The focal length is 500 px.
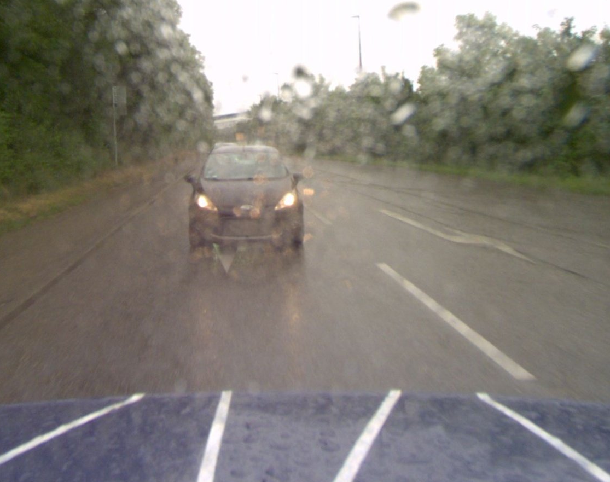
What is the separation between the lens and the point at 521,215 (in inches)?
433

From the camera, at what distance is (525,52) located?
2162 centimetres

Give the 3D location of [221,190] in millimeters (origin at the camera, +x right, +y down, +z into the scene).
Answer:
(-1301, -766, 7372)

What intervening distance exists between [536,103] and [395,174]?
20.5 ft

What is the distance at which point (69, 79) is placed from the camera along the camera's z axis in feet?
52.8

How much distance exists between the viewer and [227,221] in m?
7.38

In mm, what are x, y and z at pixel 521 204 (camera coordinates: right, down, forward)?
(4847, -962, 12519)

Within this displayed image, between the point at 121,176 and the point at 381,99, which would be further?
the point at 381,99

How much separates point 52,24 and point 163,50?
10856 mm

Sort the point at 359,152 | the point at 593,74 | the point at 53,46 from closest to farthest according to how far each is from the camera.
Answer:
the point at 53,46
the point at 593,74
the point at 359,152

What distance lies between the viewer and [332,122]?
45.6 metres

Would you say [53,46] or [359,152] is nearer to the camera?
[53,46]

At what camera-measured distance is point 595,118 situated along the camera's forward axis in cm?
1767

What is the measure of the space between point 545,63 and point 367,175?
7.61m

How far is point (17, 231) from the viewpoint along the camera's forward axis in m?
9.16

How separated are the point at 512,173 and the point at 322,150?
1062 inches

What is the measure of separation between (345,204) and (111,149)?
13163mm

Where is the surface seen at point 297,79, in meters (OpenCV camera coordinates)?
(-1.30, -21.48, 64.25)

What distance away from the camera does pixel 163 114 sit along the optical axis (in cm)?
3049

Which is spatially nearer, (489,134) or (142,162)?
(489,134)

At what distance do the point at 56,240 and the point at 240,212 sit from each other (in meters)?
3.40

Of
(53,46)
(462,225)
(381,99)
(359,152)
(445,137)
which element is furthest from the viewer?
(359,152)

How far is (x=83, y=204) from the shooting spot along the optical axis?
13.2 metres
